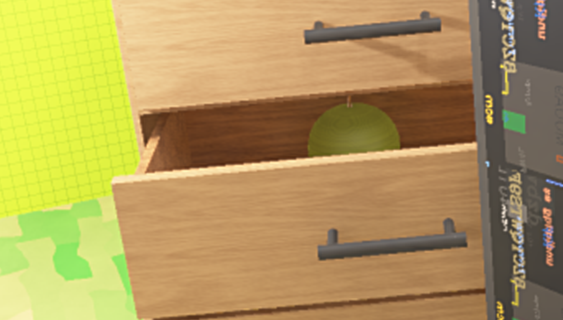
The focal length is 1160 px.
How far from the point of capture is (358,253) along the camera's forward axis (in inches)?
31.33

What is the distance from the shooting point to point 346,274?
0.842m

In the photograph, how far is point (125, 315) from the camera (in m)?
1.144

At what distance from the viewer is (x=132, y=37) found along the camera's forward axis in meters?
0.919

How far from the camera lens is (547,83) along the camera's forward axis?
676mm

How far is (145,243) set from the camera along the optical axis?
0.841 metres

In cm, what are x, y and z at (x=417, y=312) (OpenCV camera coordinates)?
(10.1, 11.4, 85.8)

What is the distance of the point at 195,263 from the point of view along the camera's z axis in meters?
0.844

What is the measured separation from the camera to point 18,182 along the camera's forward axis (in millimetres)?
1411

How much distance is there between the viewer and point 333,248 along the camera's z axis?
79.8cm
